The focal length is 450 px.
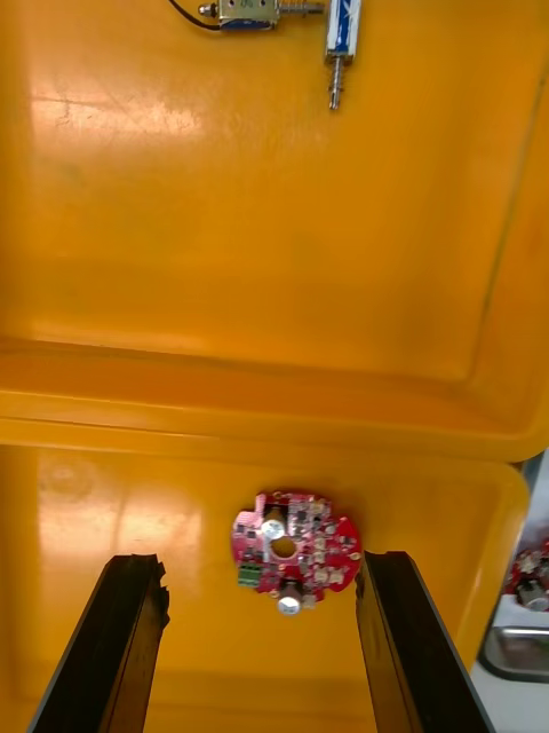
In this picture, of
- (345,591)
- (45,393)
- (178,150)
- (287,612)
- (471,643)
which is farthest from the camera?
(345,591)

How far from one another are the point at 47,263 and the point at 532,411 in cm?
27.8

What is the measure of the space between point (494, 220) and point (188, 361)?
0.198 meters

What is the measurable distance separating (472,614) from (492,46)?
316 millimetres

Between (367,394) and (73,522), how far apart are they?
223mm

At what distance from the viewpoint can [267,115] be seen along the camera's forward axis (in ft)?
0.785

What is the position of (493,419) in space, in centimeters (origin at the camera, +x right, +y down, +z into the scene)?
(12.4, 3.5, 24.2)

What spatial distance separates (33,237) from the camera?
257 mm

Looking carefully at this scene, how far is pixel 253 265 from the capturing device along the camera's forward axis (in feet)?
0.864

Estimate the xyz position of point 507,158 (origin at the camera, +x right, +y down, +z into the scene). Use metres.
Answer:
(0.135, -0.109, 0.247)

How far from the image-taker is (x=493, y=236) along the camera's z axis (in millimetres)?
260

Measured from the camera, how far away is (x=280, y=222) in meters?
0.256

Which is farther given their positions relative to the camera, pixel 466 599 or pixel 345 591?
pixel 345 591

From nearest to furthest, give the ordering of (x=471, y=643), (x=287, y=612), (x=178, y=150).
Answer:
(x=178, y=150), (x=471, y=643), (x=287, y=612)

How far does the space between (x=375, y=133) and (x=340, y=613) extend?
33.3 cm

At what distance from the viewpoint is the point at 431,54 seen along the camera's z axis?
23.1 centimetres

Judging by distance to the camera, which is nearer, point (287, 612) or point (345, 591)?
point (287, 612)

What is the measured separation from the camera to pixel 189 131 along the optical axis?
0.791 ft

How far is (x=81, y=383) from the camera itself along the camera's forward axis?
0.237m

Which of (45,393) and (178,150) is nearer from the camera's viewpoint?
(45,393)

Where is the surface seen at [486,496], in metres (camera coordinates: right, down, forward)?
(0.125, 0.080, 0.251)

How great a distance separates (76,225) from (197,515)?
8.06 inches

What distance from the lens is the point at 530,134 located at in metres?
0.243
